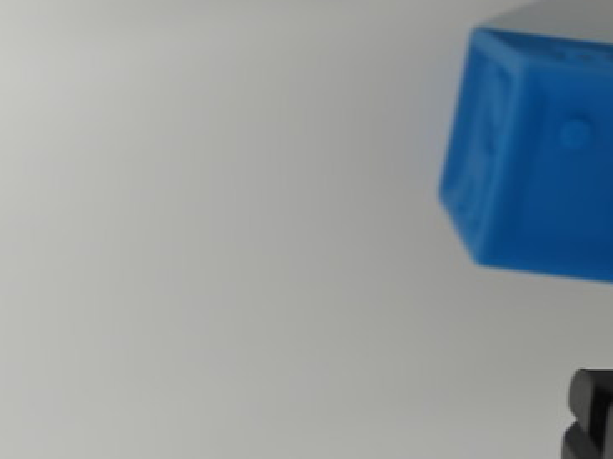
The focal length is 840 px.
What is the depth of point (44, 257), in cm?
27.4
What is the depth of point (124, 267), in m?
0.275
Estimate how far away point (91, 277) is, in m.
0.276
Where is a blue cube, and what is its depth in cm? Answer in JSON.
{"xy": [587, 154], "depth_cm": 20.9}
